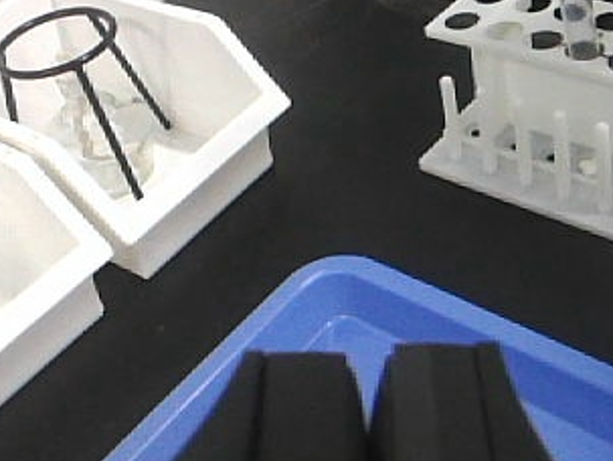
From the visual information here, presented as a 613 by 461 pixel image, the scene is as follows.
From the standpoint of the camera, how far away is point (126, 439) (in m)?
0.527

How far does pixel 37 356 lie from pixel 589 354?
1.054ft

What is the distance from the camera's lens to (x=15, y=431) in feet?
1.941

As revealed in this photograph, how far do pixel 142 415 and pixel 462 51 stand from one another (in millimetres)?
381

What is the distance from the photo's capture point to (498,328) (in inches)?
20.58

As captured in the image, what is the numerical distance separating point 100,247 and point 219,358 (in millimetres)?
102

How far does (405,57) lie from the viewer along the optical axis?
784 millimetres

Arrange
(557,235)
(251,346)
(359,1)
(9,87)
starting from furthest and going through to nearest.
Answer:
(359,1) → (9,87) → (557,235) → (251,346)

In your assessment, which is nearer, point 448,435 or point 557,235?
point 448,435

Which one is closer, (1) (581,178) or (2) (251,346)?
(2) (251,346)

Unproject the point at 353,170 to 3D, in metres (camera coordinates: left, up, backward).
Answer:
(-0.033, 0.041, -0.695)

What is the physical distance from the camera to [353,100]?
29.85 inches

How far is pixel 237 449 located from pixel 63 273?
501 mm

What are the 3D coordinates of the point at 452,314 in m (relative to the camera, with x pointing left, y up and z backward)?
(-0.080, -0.046, -0.538)

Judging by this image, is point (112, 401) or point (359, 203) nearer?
point (112, 401)

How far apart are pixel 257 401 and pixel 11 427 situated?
20.38 inches

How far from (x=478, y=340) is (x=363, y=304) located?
7.6cm

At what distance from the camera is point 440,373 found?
0.375 feet

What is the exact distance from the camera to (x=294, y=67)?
0.806 metres

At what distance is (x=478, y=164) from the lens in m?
0.658

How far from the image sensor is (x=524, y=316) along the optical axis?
0.567m

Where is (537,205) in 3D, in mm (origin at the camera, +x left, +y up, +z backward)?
(-147, 15, -623)

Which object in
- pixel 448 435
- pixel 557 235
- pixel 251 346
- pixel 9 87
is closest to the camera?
pixel 448 435
